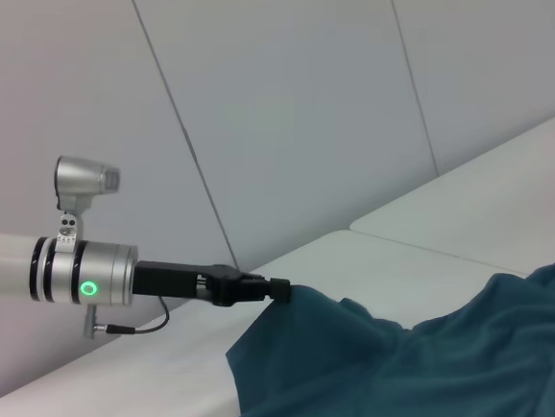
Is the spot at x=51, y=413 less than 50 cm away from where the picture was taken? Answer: No.
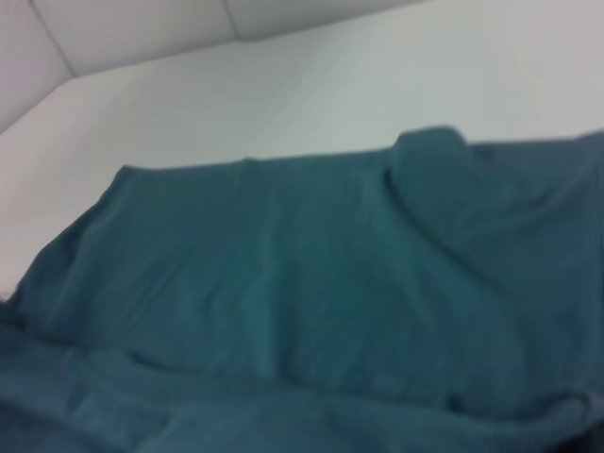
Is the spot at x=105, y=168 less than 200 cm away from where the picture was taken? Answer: Yes.
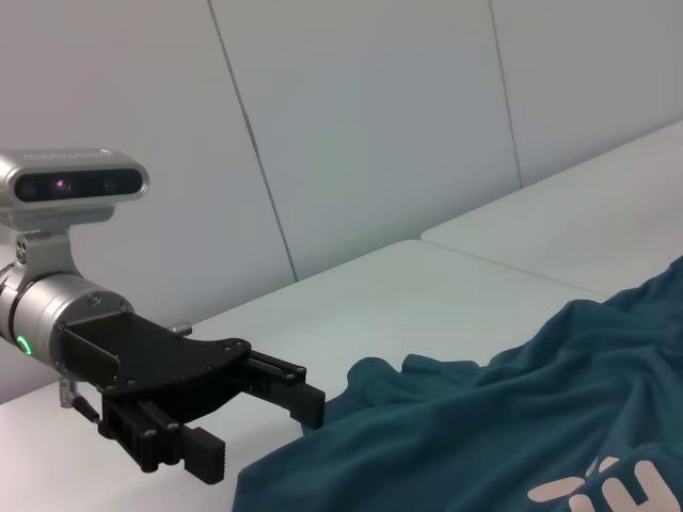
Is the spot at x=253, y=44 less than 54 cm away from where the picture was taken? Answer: No.
